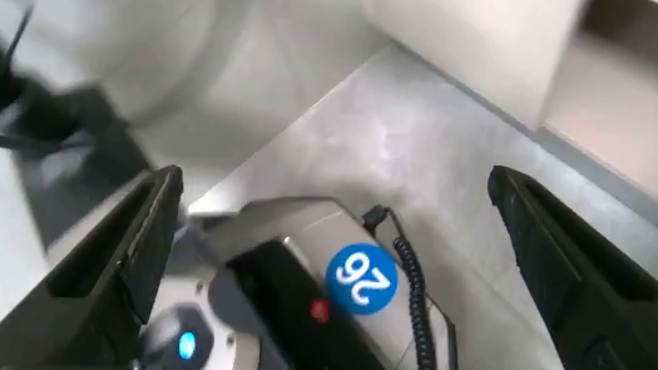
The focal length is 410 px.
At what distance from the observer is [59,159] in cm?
44.5

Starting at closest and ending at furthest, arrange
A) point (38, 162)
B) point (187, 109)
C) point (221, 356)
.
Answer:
point (221, 356)
point (38, 162)
point (187, 109)

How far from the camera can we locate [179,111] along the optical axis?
78.3cm

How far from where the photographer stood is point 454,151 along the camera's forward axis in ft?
2.808

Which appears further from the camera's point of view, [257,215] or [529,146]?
[529,146]

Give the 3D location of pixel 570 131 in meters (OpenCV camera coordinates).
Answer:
(0.384, -0.086, 0.666)

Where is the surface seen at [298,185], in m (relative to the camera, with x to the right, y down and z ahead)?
(-0.070, 0.000, 0.919)

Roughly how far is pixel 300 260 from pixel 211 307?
0.235 metres

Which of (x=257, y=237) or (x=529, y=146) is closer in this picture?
(x=257, y=237)

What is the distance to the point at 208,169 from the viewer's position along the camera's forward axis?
936mm

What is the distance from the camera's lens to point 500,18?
1.909 feet

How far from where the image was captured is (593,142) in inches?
25.80

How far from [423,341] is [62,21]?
656mm

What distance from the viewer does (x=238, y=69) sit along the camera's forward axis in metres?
0.801

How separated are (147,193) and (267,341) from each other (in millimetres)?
282

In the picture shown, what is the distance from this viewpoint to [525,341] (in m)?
0.687

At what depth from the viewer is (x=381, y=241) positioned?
59.4 centimetres

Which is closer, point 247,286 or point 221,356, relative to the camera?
point 221,356

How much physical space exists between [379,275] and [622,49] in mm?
554

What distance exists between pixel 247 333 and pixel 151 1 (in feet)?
1.760

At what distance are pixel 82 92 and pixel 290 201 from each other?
0.320m

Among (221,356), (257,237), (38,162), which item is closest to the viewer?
(221,356)

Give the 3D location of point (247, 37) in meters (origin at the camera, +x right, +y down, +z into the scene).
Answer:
(-0.155, -0.280, 0.763)
